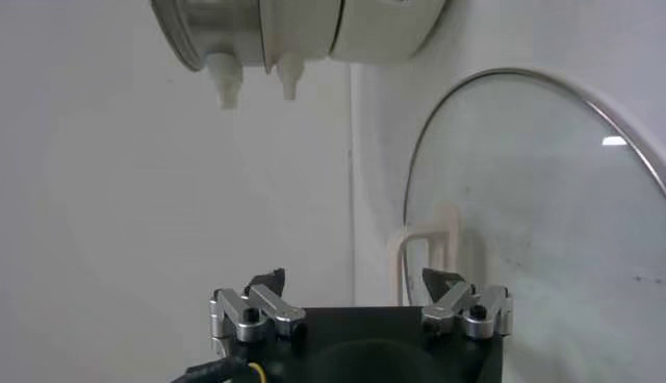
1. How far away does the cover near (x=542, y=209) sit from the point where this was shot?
Depth: 194 millimeters.
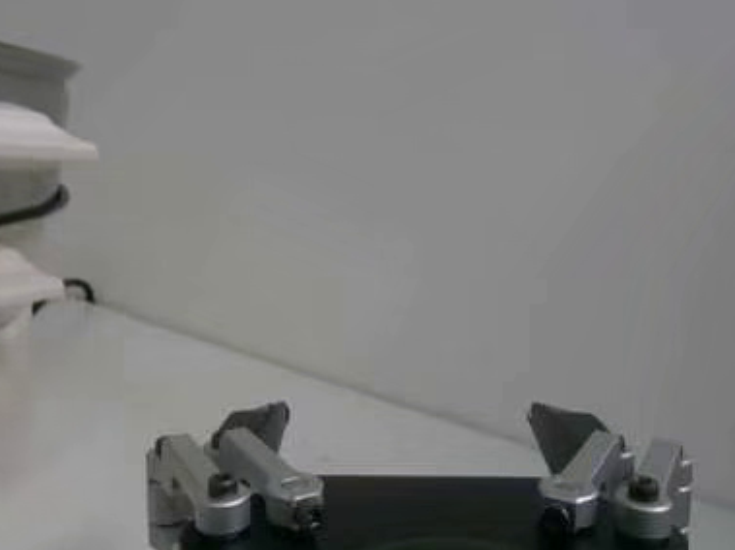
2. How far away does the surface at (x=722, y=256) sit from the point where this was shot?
Depth: 462 millimeters.
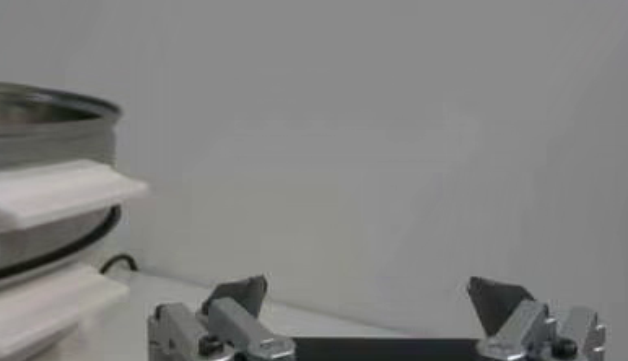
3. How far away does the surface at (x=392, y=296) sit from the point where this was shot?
Depth: 566 millimeters.
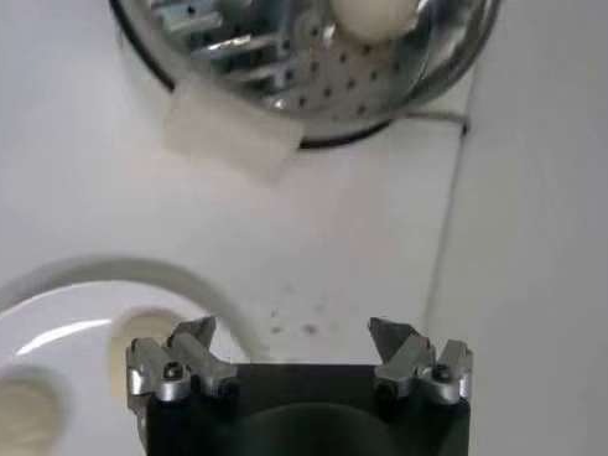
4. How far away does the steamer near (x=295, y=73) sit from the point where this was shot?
Depth: 329 millimeters.
